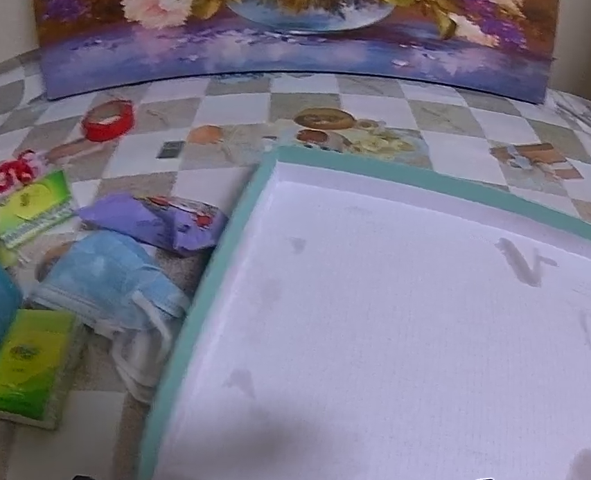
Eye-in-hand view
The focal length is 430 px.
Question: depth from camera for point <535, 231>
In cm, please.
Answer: 27.5cm

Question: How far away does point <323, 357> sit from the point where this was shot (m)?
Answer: 0.212m

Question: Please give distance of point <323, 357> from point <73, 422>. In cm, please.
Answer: 13.8cm

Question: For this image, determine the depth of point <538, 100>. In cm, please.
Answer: 43.9cm

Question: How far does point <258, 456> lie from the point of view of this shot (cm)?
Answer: 17.7cm

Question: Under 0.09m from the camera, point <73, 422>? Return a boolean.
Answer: False

